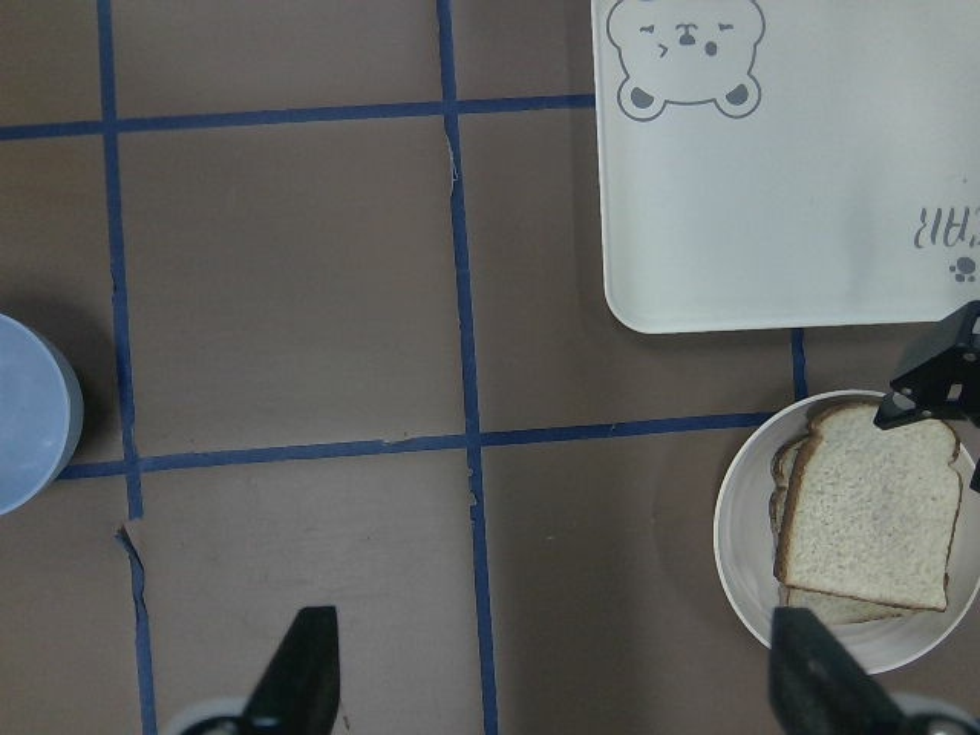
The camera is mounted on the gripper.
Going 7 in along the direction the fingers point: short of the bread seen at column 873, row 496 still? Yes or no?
yes

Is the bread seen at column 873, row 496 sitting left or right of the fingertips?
right

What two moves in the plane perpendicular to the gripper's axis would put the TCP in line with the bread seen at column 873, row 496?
right by 9.7 in, then down by 2.6 in

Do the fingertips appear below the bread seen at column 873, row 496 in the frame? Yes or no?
yes

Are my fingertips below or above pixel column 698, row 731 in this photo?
above

